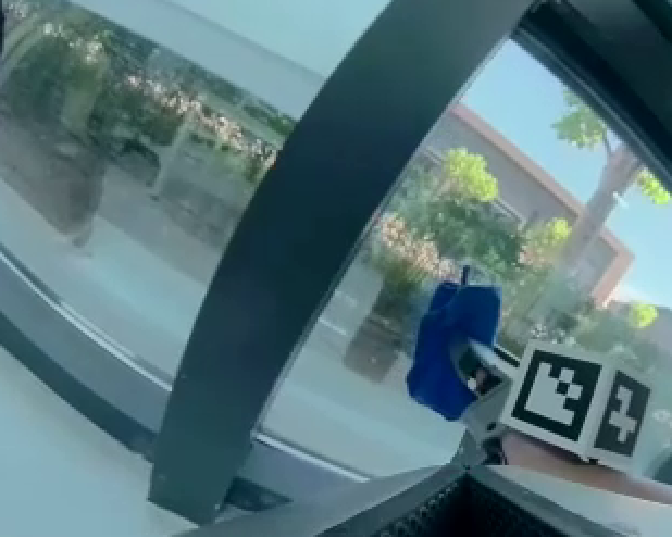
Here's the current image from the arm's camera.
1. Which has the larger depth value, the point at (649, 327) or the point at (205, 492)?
The point at (649, 327)
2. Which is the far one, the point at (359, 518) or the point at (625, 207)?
The point at (625, 207)
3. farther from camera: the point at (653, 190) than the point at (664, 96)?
Yes
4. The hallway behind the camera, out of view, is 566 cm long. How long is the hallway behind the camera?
The hallway behind the camera is 566 cm long.
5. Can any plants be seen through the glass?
Yes, there are bushes and a tree outside the window.
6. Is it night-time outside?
No, it is bright daylight outside.
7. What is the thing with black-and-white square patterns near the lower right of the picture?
It is a white block with black-and-white fiducial markers on its faces.
